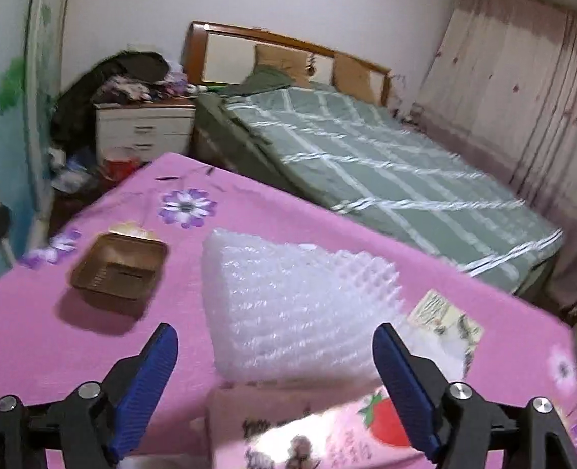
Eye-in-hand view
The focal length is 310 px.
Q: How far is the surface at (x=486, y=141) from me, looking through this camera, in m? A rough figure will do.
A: I'd say 2.50 m.
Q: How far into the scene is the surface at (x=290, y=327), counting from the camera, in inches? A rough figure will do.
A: I'd estimate 5 in.
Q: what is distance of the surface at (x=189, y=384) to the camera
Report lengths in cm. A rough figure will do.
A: Estimated at 18 cm.
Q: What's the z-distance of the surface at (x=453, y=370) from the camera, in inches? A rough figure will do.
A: Close to 8 in.
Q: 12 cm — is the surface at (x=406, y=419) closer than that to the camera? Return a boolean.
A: True
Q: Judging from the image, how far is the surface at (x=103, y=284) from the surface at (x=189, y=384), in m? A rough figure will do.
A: About 0.12 m.
